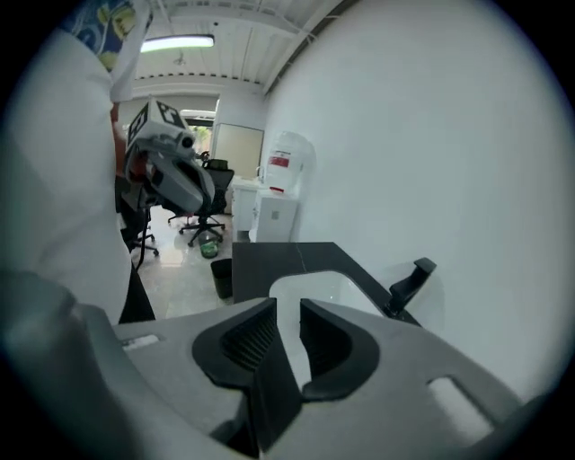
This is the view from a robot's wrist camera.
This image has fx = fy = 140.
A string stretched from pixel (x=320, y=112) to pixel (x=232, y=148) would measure 239.2 cm.
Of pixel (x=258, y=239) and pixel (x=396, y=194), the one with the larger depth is pixel (x=258, y=239).
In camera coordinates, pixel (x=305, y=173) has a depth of 96.2 cm.
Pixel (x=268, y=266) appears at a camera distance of 40.2 cm.
